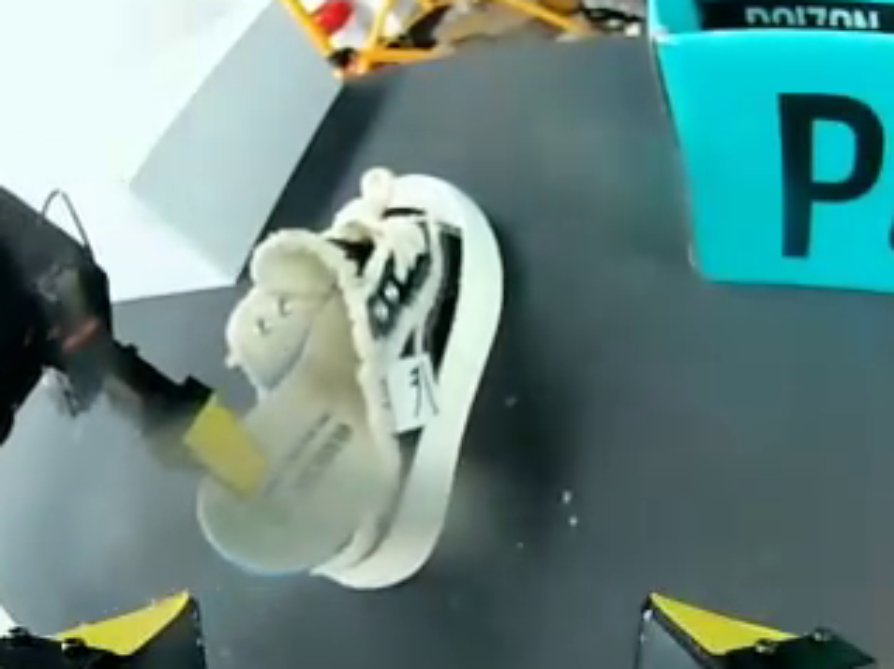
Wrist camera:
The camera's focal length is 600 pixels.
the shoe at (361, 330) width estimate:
12.9 cm
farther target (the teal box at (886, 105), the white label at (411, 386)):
The white label
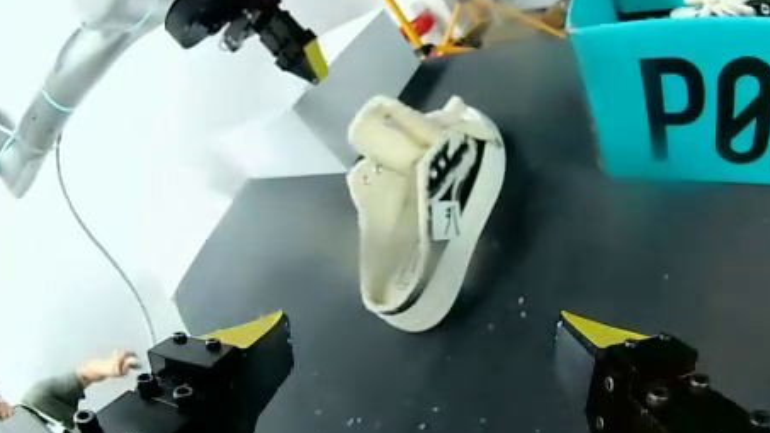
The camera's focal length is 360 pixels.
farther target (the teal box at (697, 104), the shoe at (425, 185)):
The shoe
